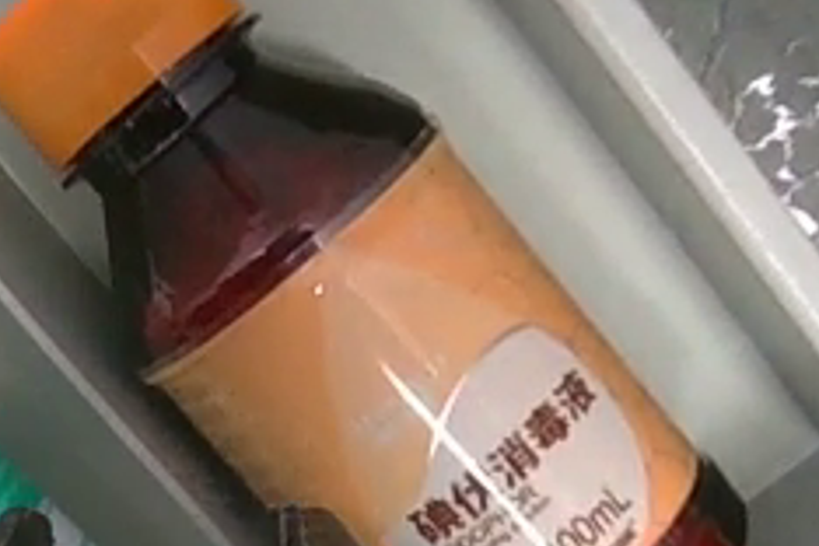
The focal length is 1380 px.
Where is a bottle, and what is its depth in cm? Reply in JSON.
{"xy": [344, 316], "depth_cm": 14.0}
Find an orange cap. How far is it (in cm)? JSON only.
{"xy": [120, 12], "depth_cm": 14.3}
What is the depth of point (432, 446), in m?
0.143
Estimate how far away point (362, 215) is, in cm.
14.0
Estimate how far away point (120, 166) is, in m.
0.149
